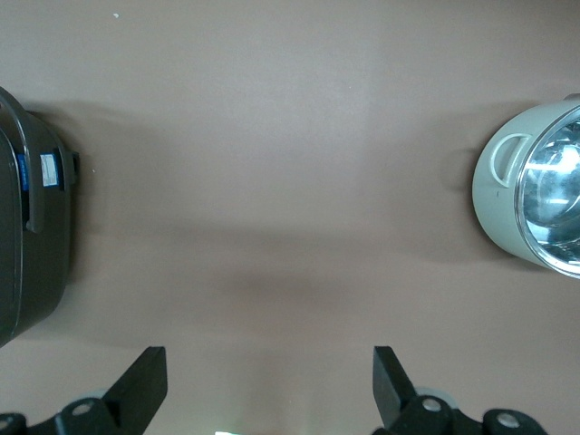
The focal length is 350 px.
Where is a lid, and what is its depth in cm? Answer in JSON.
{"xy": [548, 194], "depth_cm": 53.9}
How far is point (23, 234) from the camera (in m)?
0.45
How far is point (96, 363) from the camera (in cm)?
64.6
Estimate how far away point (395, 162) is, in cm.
57.5
